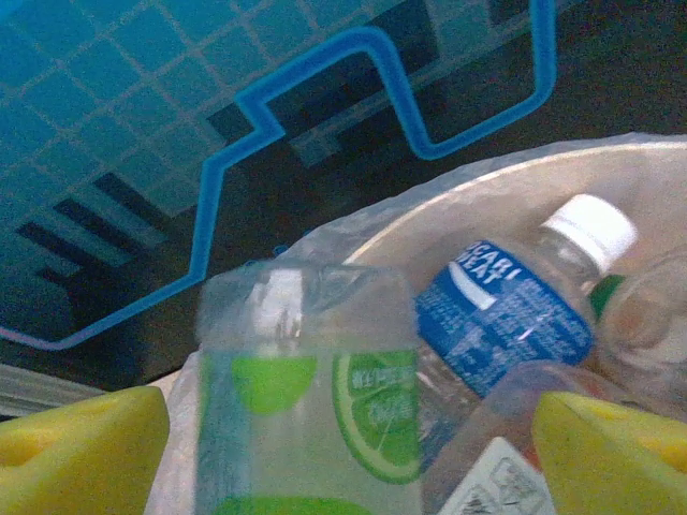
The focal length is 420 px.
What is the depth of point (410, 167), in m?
0.395
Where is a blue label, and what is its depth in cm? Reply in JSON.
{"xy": [490, 317], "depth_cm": 14.7}
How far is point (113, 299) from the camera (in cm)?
44.2
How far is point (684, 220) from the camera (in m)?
0.160
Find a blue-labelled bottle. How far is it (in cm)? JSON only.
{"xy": [509, 305], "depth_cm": 14.6}
